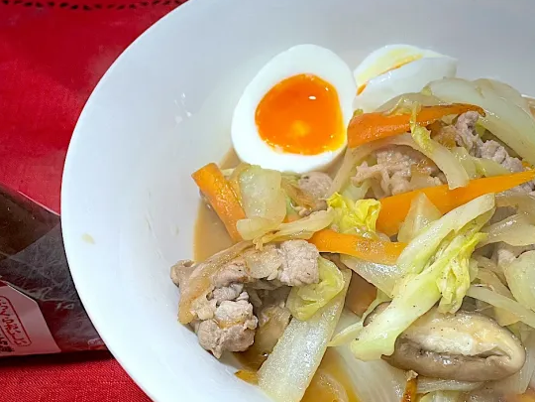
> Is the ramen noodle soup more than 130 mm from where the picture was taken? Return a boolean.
true
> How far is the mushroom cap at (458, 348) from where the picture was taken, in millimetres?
245
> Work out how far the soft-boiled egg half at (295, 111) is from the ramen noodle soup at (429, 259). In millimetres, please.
98
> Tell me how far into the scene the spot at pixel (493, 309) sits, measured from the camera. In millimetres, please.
254
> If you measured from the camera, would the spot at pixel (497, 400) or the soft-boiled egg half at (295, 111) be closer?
spot at pixel (497, 400)
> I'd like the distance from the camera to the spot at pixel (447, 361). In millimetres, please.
249
